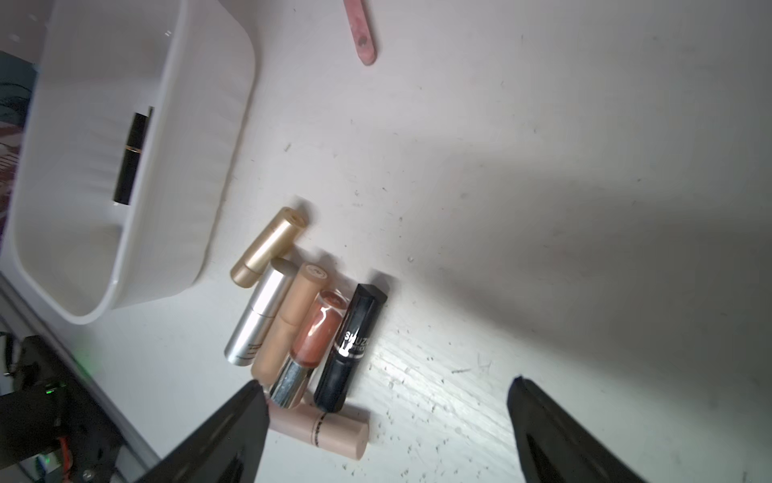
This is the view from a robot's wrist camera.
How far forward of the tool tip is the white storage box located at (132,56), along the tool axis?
0.230 m more.

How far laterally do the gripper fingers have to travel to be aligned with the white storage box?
Should be 0.238 m left.

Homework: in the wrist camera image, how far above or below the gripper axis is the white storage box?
About 0.117 m up.

